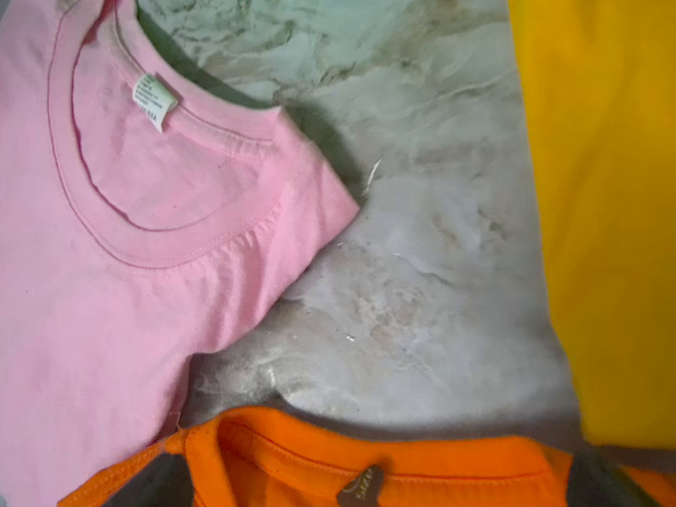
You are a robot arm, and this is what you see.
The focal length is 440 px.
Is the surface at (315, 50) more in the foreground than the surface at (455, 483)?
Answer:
no
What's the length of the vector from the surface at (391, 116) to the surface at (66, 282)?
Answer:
20.3 cm
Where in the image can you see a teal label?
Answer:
This photo doesn't show any teal label.
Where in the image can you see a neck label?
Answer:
(360, 489)
